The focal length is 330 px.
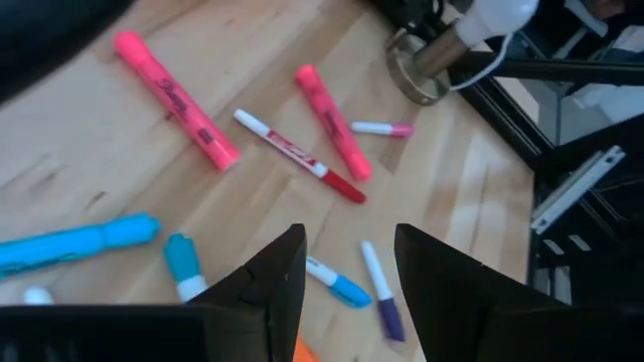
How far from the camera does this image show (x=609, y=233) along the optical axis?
54.0 cm

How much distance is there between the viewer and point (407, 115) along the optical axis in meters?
0.390

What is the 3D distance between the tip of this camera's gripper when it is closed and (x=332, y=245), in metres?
0.169

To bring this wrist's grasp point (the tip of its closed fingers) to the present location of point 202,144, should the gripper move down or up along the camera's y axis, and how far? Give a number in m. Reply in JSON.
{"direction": "up", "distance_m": 0.048}

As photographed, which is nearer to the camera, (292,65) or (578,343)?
(578,343)

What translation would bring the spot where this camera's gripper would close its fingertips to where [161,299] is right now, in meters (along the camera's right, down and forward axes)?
(-0.110, 0.051, 0.089)

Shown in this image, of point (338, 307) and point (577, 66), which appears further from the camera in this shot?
point (577, 66)

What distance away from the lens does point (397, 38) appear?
0.414 meters

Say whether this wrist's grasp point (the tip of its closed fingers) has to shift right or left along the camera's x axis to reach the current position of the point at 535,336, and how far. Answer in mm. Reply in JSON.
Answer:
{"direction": "right", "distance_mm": 21}

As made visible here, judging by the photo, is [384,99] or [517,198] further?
[517,198]

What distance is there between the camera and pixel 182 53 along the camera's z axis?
26.2 cm

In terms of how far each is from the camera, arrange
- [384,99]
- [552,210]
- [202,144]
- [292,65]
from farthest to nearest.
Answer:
1. [552,210]
2. [384,99]
3. [292,65]
4. [202,144]

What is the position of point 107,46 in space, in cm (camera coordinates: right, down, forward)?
(-15.6, -9.9, 23.2)

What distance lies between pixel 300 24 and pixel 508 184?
35.4 centimetres

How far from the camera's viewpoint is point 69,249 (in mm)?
172

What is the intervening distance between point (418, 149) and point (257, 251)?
9.05 inches

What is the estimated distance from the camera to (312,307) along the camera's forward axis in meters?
0.248

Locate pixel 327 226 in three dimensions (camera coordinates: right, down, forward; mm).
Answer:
(3, 36, 278)

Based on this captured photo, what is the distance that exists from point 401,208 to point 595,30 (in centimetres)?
184.3

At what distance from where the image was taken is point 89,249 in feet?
0.584

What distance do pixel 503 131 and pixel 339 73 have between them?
0.963ft

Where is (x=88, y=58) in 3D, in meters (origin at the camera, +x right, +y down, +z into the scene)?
(-0.163, -0.087, 0.223)

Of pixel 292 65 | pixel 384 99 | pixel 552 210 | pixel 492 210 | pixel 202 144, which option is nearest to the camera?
pixel 202 144

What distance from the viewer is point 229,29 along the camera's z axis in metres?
0.295

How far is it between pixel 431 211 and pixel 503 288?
30.2 centimetres

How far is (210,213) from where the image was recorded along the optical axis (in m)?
0.231

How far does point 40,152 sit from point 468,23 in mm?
390
